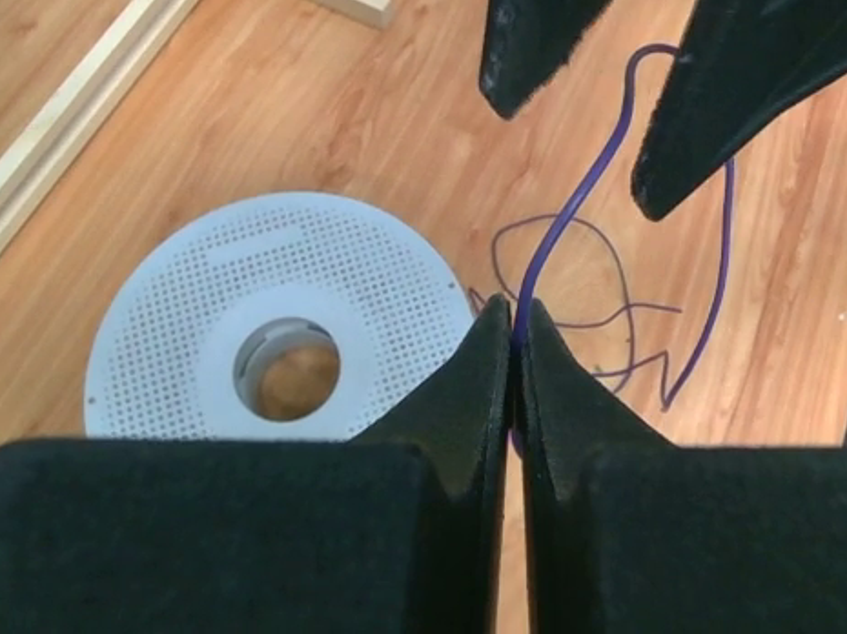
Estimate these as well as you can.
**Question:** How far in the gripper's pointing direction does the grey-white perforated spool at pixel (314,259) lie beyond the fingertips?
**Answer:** around 170 mm

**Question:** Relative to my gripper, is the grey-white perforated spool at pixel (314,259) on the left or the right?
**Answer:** left

